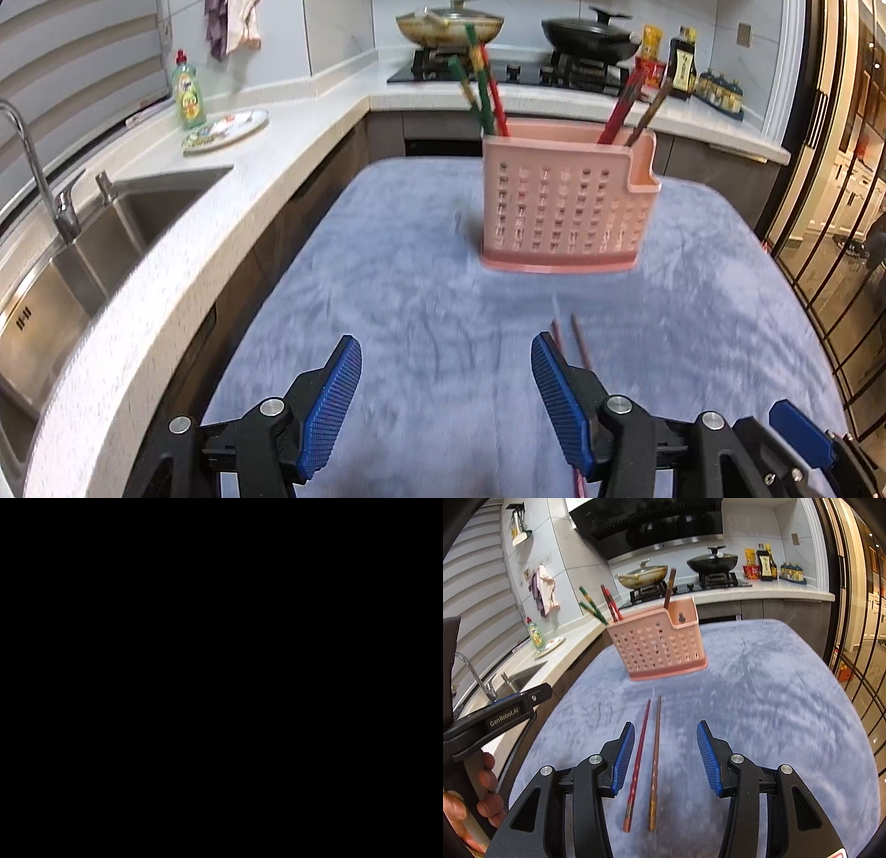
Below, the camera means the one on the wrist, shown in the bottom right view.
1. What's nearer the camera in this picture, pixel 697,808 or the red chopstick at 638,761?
pixel 697,808
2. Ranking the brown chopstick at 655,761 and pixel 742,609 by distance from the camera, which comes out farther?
pixel 742,609
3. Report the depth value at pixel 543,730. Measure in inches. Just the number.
13.6
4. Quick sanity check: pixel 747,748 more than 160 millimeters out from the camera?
Yep.
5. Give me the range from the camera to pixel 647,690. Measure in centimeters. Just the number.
35.7
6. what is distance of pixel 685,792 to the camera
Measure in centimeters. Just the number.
17.9
